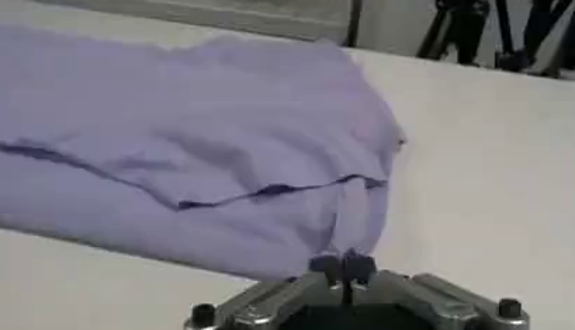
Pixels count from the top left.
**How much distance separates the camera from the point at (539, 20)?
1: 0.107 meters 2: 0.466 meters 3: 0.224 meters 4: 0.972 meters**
4

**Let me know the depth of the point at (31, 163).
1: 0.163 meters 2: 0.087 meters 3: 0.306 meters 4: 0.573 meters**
3

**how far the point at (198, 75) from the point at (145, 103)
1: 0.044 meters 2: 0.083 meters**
2

